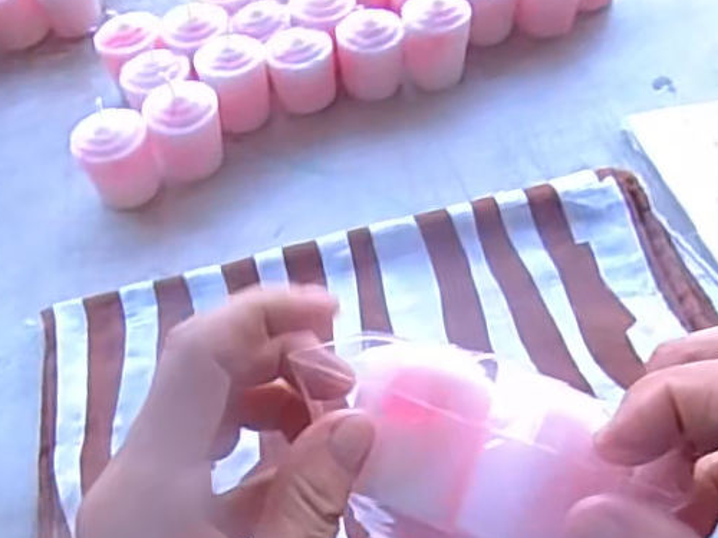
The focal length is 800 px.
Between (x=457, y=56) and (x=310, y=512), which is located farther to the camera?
(x=457, y=56)

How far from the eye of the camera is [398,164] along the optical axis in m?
0.407

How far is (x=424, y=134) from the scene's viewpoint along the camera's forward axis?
0.420m

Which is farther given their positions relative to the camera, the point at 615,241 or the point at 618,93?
the point at 618,93

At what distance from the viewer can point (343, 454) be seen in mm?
203

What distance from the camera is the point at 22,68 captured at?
472 mm

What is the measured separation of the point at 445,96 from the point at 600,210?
0.116 metres

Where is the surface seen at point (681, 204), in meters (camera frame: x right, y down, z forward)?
(0.150, -0.030, 0.375)

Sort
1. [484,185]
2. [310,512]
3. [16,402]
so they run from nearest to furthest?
[310,512] → [16,402] → [484,185]

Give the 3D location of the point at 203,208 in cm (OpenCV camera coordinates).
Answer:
(-7.8, -3.0, 39.6)

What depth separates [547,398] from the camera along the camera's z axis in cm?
20.7

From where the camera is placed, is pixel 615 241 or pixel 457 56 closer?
pixel 615 241

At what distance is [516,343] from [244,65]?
0.192 meters

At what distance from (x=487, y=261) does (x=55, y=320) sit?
0.191m

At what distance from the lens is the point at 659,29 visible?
0.463 metres

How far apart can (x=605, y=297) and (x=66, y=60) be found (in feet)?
1.117

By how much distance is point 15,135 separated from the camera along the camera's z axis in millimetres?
438

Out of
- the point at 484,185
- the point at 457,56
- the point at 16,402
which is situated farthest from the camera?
the point at 457,56

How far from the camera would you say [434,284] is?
35.4 cm

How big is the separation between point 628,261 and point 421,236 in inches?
3.58

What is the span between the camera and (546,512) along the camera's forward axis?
19.8 cm

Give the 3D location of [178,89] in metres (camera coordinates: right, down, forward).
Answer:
(-0.086, -0.086, 0.375)

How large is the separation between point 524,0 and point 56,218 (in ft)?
0.911
